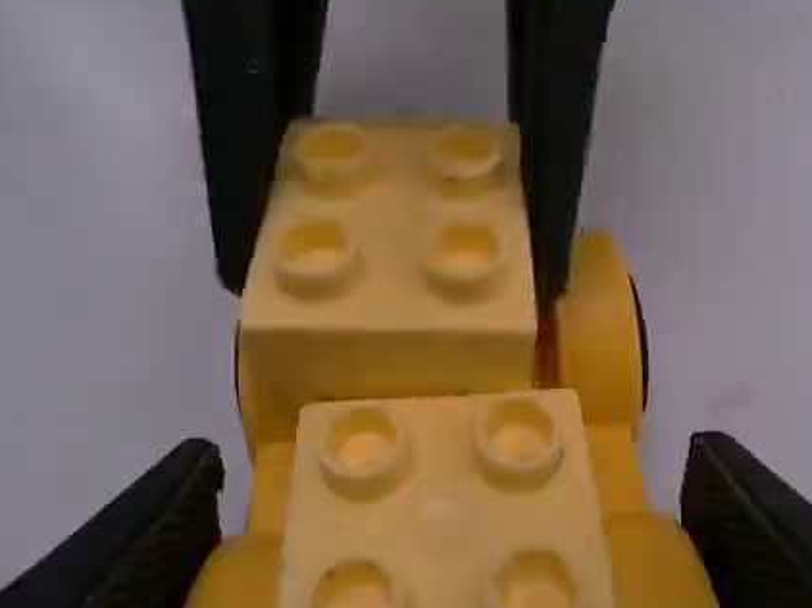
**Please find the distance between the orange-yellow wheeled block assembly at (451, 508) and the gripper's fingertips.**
About 1.8 cm straight-line.

